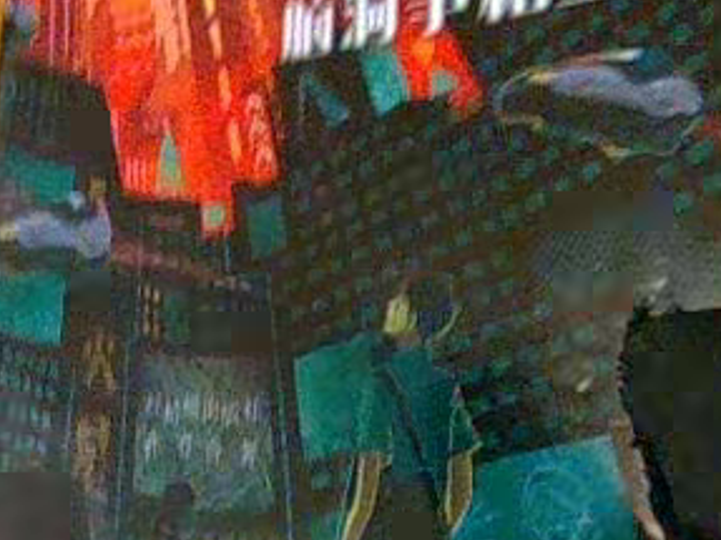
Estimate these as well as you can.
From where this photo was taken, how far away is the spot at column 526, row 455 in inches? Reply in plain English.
The spot at column 526, row 455 has a depth from the camera of 4.7 inches.
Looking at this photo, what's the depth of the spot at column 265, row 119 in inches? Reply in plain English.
The z-distance from the camera to the spot at column 265, row 119 is 5.8 inches.
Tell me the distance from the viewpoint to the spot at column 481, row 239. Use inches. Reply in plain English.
The distance between the lens and the spot at column 481, row 239 is 4.9 inches.
